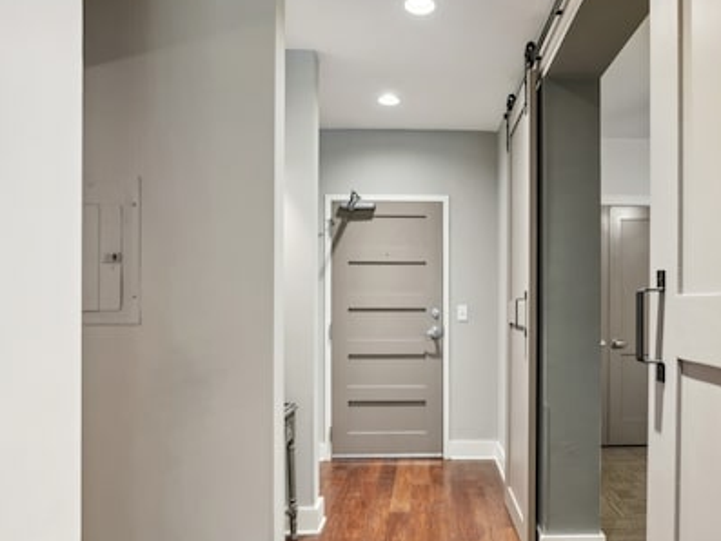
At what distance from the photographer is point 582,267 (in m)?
2.77

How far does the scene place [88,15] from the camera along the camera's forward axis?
253 centimetres

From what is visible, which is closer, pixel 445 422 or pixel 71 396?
pixel 71 396

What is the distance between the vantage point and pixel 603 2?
2.09 meters

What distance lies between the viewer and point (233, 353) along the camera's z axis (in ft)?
8.02

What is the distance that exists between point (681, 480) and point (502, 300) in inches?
122

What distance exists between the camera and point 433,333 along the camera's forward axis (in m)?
4.78

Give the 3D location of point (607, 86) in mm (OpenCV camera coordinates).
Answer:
(1537, -1146, 3764)

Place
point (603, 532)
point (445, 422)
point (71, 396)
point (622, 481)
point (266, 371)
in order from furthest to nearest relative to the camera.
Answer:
point (445, 422) > point (622, 481) > point (603, 532) > point (266, 371) > point (71, 396)

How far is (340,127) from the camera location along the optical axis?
4.84m

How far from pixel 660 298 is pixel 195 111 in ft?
6.11

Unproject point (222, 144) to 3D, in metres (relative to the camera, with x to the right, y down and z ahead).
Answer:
(-0.51, -0.47, 2.50)

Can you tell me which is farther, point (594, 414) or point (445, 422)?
point (445, 422)

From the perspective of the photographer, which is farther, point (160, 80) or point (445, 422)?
point (445, 422)

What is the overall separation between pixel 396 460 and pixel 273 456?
2.50m

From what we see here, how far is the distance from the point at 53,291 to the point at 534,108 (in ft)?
7.74

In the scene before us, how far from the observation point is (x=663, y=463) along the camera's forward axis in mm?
1297

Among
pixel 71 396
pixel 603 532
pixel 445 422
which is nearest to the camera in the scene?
pixel 71 396

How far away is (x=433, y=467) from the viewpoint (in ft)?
14.7

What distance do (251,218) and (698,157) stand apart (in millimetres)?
1692

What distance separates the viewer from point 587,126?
9.12 ft

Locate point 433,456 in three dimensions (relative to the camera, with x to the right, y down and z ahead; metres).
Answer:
(0.57, 1.45, 4.75)

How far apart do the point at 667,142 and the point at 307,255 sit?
2.33 meters
